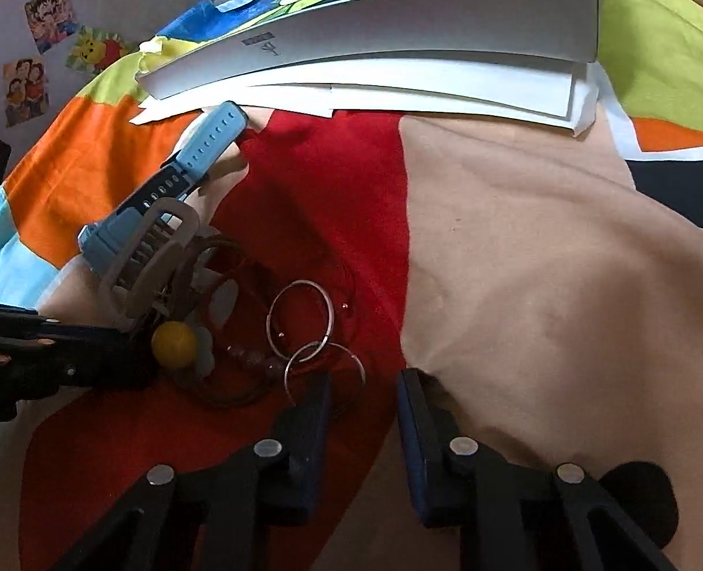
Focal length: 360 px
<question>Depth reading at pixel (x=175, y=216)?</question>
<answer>145 mm, roughly.</answer>
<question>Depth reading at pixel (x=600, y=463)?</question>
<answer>68 mm, roughly.</answer>
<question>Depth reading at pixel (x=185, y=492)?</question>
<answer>62 mm, roughly.</answer>
